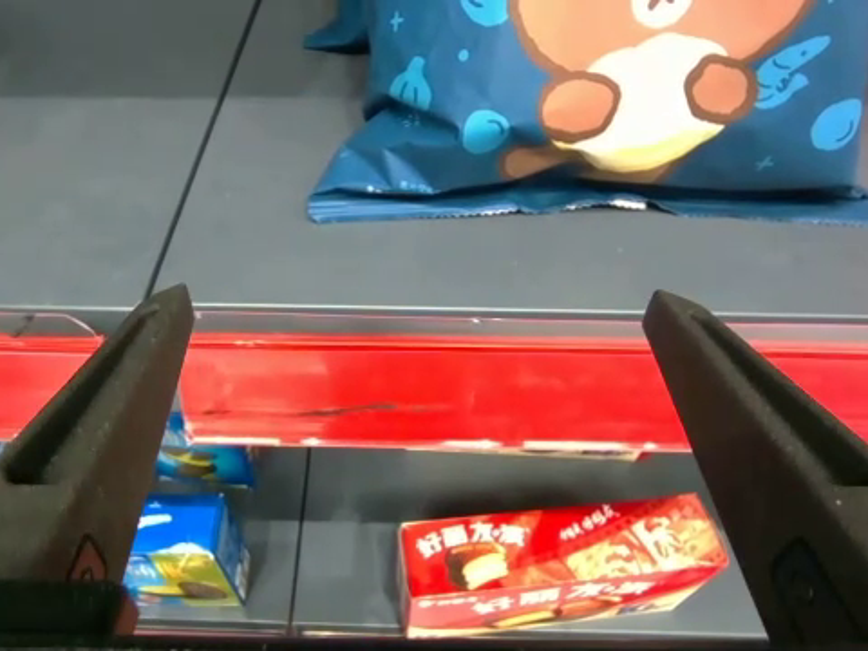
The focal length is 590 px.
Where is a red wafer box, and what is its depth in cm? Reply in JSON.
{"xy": [534, 568], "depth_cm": 42.9}
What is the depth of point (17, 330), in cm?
19.5
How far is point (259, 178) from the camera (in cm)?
24.0
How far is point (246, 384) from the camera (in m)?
0.194
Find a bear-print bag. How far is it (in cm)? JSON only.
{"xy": [557, 105], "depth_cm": 18.1}
